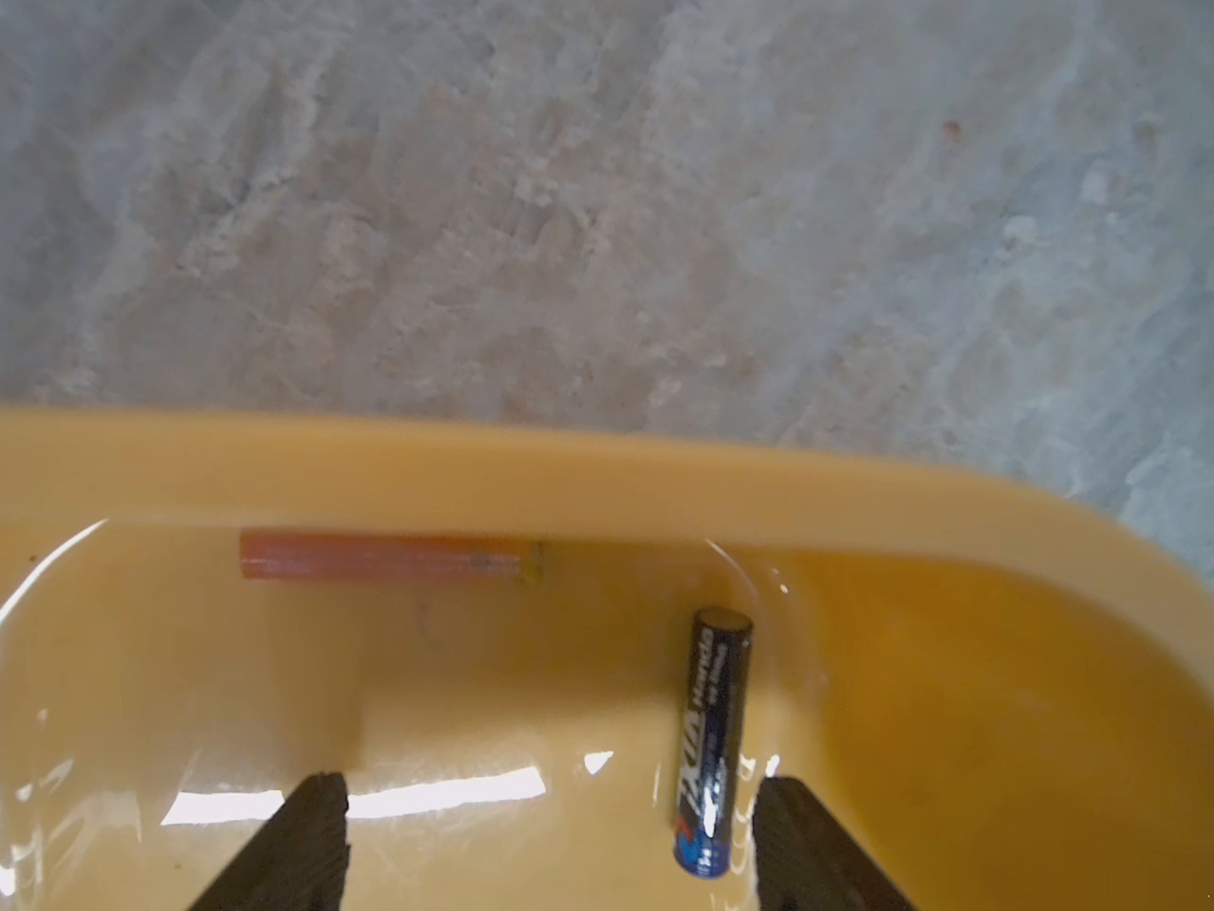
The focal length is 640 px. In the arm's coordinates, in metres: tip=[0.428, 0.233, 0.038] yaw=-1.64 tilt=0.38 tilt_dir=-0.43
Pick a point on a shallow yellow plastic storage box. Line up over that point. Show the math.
Shallow yellow plastic storage box: at (3, 707)
Going straight down, the gripper lands at: (537, 735)
Gap right in the image ≈ -0.084 m
Gap up in the image ≈ 0.011 m
Image right, in the arm's axes = (cos(yaw), sin(yaw)) = (cos(-1.64), sin(-1.64)) = (-0.069, -0.998)
Image up, in the arm's axes = (-sin(yaw), cos(yaw)) = (0.998, -0.069)
Move = gap right × image right + gap up × image up = -0.084 × (-0.069, -0.998) + 0.011 × (0.998, -0.069) = (0.017, 0.083) m
Target = tip + move = (0.428, 0.233) + (0.017, 0.083) = (0.445, 0.316) m
Length of the move = √(0.017² + 0.083²) = 0.085 m
Lined up to begin with (within 0.02 m)? 0.085 ≥ 0.02, so no
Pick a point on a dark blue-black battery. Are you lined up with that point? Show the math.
Dark blue-black battery: at (719, 632)
Going straight down, the gripper lands at: (537, 735)
Gap right in the image ≈ 0.030 m
Gap up in the image ≈ 0.019 m
Image right, in the arm's axes = (cos(yaw), sin(yaw)) = (cos(-1.64), sin(-1.64)) = (-0.069, -0.998)
Image up, in the arm's axes = (-sin(yaw), cos(yaw)) = (0.998, -0.069)
Move = gap right × image right + gap up × image up = 0.030 × (-0.069, -0.998) + 0.019 × (0.998, -0.069) = (0.017, -0.031) m
Target = tip + move = (0.428, 0.233) + (0.017, -0.031) = (0.445, 0.202) m
Length of the move = √(0.017² + (-0.031)²) = 0.035 m
Lined up (within 0.02 m)? 0.035 ≥ 0.02, so no
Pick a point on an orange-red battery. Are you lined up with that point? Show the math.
Orange-red battery: at (307, 557)
Going straight down, the gripper lands at: (537, 735)
Gap right in the image ≈ -0.035 m
Gap up in the image ≈ 0.035 m
Image right, in the arm's axes = (cos(yaw), sin(yaw)) = (cos(-1.64), sin(-1.64)) = (-0.069, -0.998)
Image up, in the arm's axes = (-sin(yaw), cos(yaw)) = (0.998, -0.069)
Move = gap right × image right + gap up × image up = -0.035 × (-0.069, -0.998) + 0.035 × (0.998, -0.069) = (0.037, 0.033) m
Target = tip + move = (0.428, 0.233) + (0.037, 0.033) = (0.465, 0.266) m
Length of the move = √(0.037² + 0.033²) = 0.050 m
Lined up (within 0.02 m)? 0.050 ≥ 0.02, so no
